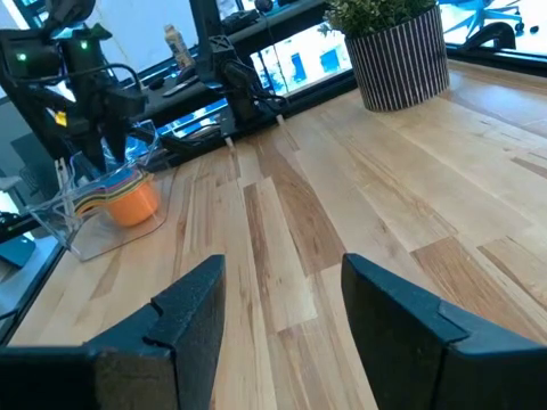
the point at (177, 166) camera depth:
0.74 m.
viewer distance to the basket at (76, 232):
0.50 m.
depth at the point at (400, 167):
0.43 m.
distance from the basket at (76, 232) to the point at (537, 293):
0.52 m.
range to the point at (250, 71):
0.69 m.
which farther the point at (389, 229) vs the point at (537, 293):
The point at (389, 229).
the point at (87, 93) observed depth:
0.54 m.
